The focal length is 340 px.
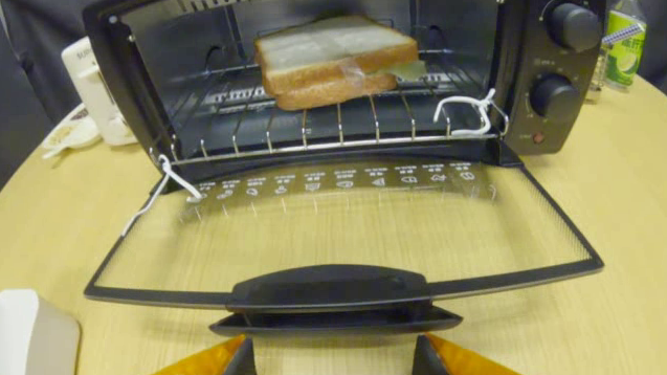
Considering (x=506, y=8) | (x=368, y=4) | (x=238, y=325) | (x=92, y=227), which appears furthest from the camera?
(x=368, y=4)

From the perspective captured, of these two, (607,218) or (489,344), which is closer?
(489,344)

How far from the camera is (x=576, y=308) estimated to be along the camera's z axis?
156 mm

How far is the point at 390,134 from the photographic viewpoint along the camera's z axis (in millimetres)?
243

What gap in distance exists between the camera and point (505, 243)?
203 mm

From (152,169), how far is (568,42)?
0.380 meters

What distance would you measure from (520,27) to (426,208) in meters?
0.158

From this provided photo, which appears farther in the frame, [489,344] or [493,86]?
[493,86]

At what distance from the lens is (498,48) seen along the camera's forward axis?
0.616 feet

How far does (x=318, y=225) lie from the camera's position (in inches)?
9.12

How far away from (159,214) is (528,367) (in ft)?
0.949

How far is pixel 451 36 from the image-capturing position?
28.6 cm

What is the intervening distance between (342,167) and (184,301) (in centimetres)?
17.7

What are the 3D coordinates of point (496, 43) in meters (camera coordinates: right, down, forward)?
(0.106, -0.112, 0.189)

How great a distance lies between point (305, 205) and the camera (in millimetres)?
247

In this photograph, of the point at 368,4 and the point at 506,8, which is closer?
the point at 506,8

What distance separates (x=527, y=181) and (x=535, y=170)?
2.3 cm

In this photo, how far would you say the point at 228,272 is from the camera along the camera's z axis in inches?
8.14

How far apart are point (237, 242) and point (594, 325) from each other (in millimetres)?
242

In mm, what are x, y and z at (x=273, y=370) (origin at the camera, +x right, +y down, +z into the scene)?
(-32, 107, 152)

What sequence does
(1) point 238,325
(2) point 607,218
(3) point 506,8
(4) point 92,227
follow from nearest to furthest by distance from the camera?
(1) point 238,325 → (3) point 506,8 → (2) point 607,218 → (4) point 92,227

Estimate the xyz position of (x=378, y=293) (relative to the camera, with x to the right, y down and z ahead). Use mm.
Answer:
(17, 46, 123)

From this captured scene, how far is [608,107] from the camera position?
350 millimetres
